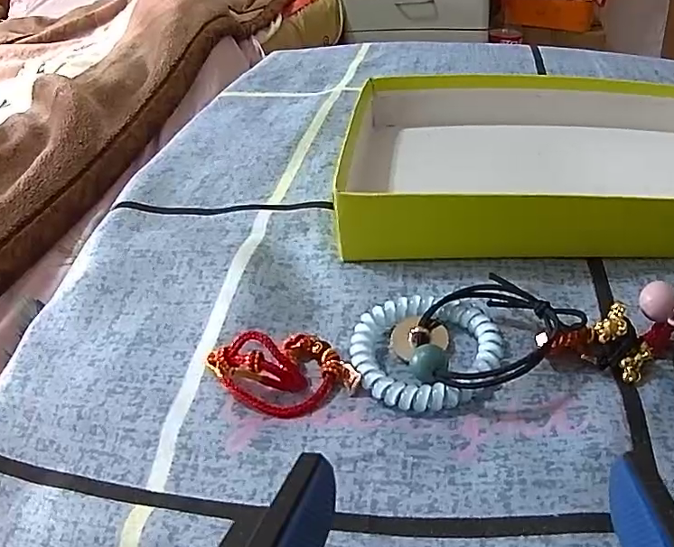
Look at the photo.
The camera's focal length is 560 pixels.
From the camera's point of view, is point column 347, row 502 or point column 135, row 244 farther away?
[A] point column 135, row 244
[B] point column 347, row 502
A
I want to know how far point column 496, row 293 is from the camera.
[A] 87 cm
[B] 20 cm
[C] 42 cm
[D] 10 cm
B
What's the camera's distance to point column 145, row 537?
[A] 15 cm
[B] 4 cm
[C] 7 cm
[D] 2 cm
A
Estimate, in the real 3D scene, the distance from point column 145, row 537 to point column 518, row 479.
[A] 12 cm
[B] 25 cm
A
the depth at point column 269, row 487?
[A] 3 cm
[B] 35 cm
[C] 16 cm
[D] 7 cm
C
